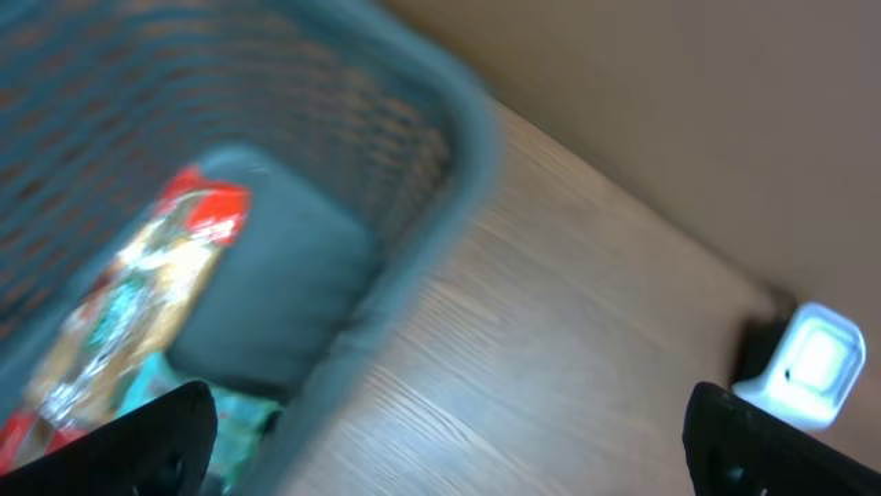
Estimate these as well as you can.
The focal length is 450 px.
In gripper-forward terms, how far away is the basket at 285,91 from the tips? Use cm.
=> 31.7
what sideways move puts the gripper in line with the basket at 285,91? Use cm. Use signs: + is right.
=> -13.0
